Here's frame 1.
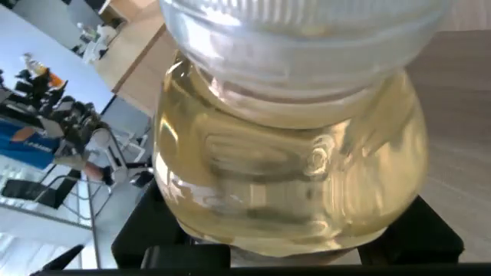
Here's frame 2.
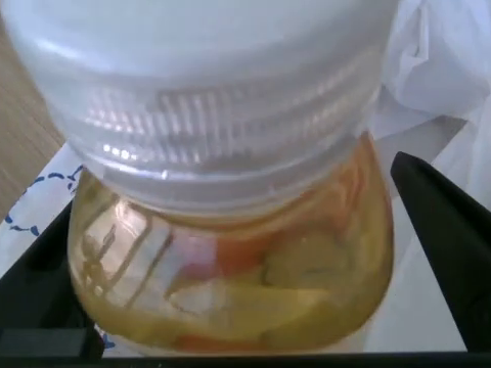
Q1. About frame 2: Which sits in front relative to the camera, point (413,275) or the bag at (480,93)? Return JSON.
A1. {"result": "point (413,275)"}

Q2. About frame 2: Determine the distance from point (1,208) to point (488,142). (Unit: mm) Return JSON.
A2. {"result_mm": 362}

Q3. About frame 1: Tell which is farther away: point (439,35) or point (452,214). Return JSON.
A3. {"result": "point (439,35)"}

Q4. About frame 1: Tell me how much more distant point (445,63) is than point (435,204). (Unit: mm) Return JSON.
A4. {"result_mm": 127}

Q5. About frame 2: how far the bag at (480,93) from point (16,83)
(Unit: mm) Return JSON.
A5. {"result_mm": 457}

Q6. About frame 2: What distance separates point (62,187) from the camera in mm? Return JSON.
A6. {"result_mm": 136}

